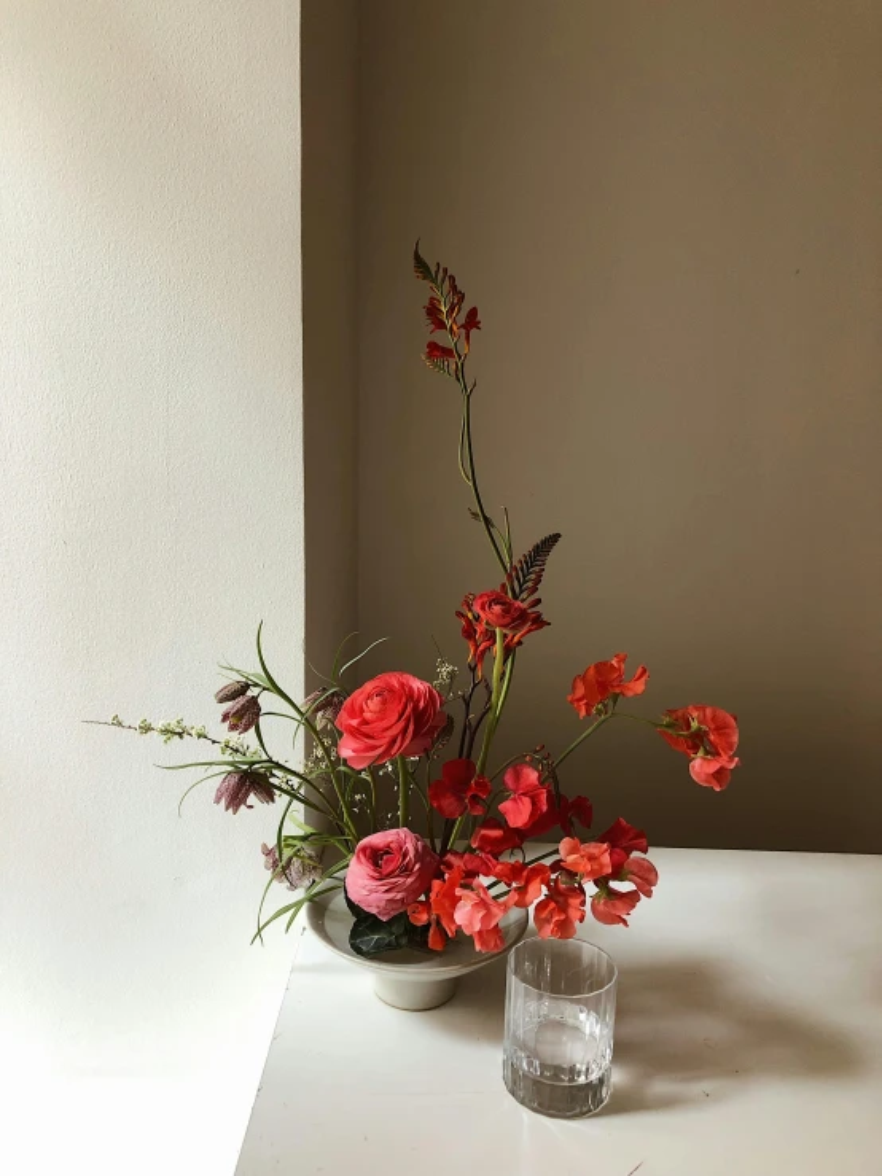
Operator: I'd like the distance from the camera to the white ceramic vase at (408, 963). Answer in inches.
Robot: 41.7
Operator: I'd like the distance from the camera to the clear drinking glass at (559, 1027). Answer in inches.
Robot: 40.8
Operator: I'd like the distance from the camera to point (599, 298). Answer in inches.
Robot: 57.0
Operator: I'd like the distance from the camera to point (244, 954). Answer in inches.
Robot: 47.9
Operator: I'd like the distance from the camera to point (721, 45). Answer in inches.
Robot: 54.9
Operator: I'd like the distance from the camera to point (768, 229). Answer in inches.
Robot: 56.3
